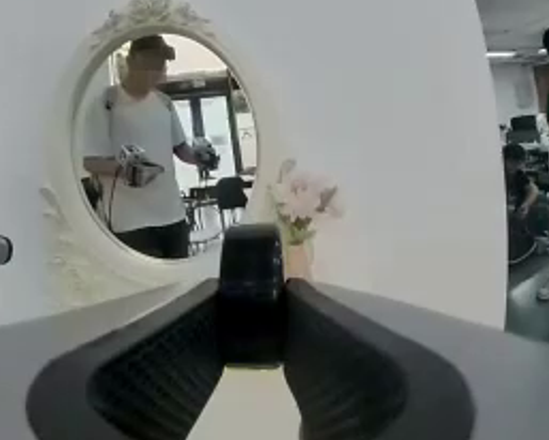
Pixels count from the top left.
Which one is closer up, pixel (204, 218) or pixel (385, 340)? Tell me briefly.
That would be pixel (385, 340).

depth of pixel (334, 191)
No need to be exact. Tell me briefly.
66 centimetres, roughly.

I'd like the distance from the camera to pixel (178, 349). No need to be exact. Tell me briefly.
Pixel (178, 349) sits about 9 centimetres away.

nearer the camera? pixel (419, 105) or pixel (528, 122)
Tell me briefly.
Pixel (419, 105), it seems.

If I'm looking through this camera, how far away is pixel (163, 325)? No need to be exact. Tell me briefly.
8 centimetres from the camera.

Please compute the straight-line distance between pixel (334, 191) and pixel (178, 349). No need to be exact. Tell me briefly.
60 centimetres

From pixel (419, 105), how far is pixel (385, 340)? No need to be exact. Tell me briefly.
Somewhere around 91 centimetres.

